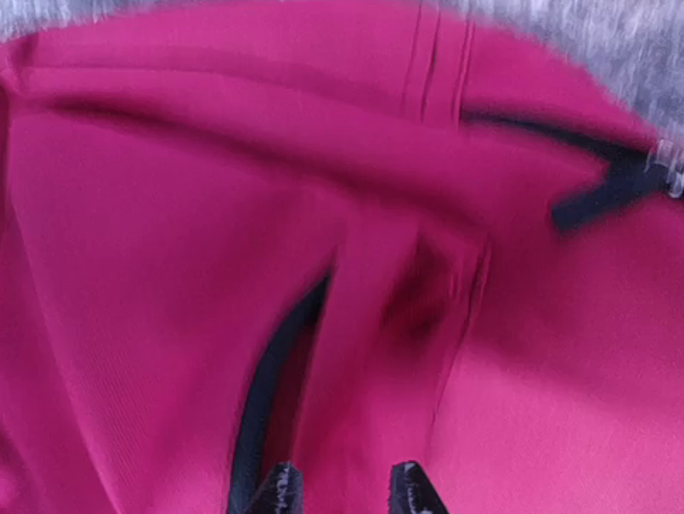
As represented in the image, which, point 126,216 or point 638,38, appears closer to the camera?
point 126,216

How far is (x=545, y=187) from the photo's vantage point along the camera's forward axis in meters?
0.13

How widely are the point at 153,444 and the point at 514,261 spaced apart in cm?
12.2

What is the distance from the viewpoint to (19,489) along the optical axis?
6.18 inches

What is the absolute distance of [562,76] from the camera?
5.27 inches

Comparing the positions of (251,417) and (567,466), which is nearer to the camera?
(251,417)

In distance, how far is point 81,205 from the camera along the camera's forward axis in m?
0.15

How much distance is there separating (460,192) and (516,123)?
2.8cm

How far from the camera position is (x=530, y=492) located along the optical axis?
142mm

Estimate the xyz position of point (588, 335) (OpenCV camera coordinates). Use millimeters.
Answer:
(76, 25, 135)

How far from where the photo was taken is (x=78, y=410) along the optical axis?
5.26 inches

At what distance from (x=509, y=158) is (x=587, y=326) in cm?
5.7

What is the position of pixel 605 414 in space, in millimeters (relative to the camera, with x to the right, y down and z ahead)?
(85, 51, 134)

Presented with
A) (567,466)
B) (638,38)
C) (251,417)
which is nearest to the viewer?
(251,417)

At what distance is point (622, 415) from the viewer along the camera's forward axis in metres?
0.13

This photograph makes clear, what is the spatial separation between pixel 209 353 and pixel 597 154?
0.13m

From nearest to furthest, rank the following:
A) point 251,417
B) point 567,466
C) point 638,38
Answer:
point 251,417 → point 567,466 → point 638,38

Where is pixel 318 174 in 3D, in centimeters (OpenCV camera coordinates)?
(-0.7, -2.5, 14.5)

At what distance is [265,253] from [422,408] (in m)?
0.07

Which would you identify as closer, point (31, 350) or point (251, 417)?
point (251, 417)

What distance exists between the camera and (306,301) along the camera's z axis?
0.12 metres

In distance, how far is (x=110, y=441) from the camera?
131 millimetres

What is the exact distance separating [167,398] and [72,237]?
0.06m
